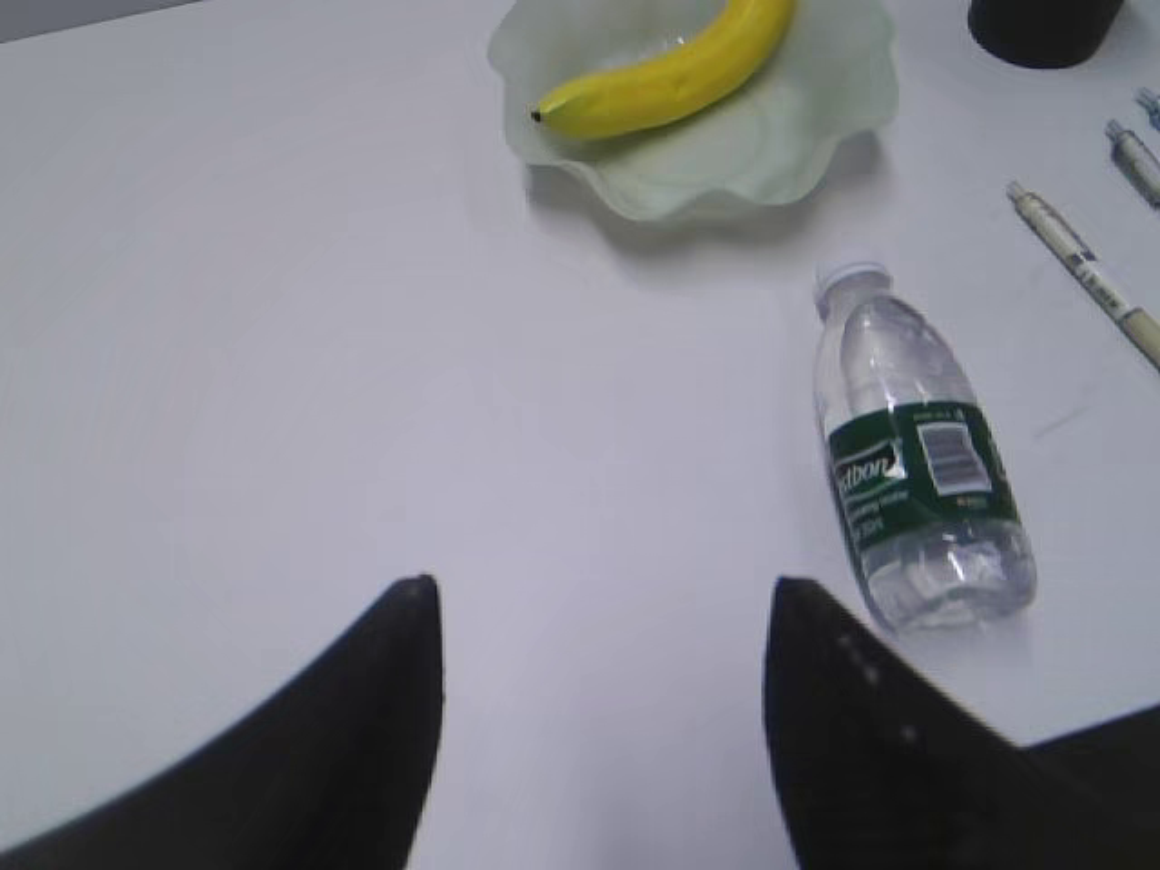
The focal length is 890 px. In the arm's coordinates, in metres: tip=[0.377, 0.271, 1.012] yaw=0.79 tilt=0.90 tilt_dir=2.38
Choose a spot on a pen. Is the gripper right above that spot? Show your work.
Pen: pixel (1048, 225)
Where the gripper would land: (598, 824)
Gap right in the image ≈ 0.228 m
Gap up in the image ≈ 0.276 m
Image right, in the arm's axes = (cos(yaw), sin(yaw)) = (cos(0.79), sin(0.79)) = (0.704, 0.710)
Image up, in the arm's axes = (-sin(yaw), cos(yaw)) = (-0.710, 0.704)
Move = gap right * image right + gap up * image up = 0.228 * (0.704, 0.710) + 0.276 * (-0.710, 0.704) = (-0.035, 0.356) m
Goal = tip + move = (0.377, 0.271) + (-0.035, 0.356) = (0.342, 0.627) m
Length of the move = sqrt((-0.035)^2 + 0.356^2) = 0.358 m
Lined up (within 0.02 m)? 0.358 >= 0.02, so no
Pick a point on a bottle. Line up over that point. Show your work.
Bottle: pixel (936, 539)
Where the gripper would land: (598, 824)
Gap right in the image ≈ 0.122 m
Gap up in the image ≈ 0.090 m
Image right, in the arm's axes = (cos(yaw), sin(yaw)) = (cos(0.79), sin(0.79)) = (0.704, 0.710)
Image up, in the arm's axes = (-sin(yaw), cos(yaw)) = (-0.710, 0.704)
Move = gap right * image right + gap up * image up = 0.122 * (0.704, 0.710) + 0.090 * (-0.710, 0.704) = (0.022, 0.150) m
Goal = tip + move = (0.377, 0.271) + (0.022, 0.150) = (0.399, 0.421) m
Length of the move = sqrt(0.022^2 + 0.150^2) = 0.152 m
Lined up already (within 0.02 m)? 0.152 >= 0.02, so no
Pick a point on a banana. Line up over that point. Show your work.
Banana: pixel (655, 91)
Where the gripper would land: (598, 824)
Gap right in the image ≈ 0.031 m
Gap up in the image ≈ 0.354 m
Image right, in the arm's axes = (cos(yaw), sin(yaw)) = (cos(0.79), sin(0.79)) = (0.704, 0.710)
Image up, in the arm's axes = (-sin(yaw), cos(yaw)) = (-0.710, 0.704)
Move = gap right * image right + gap up * image up = 0.031 * (0.704, 0.710) + 0.354 * (-0.710, 0.704) = (-0.230, 0.271) m
Goal = tip + move = (0.377, 0.271) + (-0.230, 0.271) = (0.147, 0.542) m
Length of the move = sqrt((-0.230)^2 + 0.271^2) = 0.355 m
Lined up already (within 0.02 m)? 0.355 >= 0.02, so no
